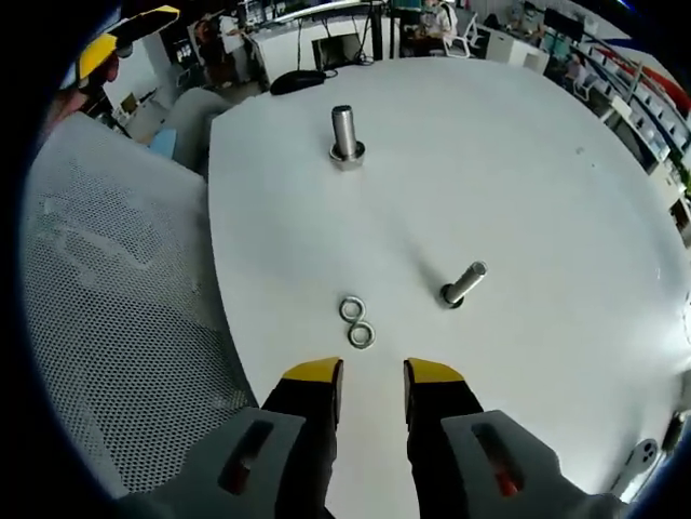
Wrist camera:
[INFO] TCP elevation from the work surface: 1 inch
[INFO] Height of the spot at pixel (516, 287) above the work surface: 0 inches
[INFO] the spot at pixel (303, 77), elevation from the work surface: 1 inch
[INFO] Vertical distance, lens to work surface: 6 inches
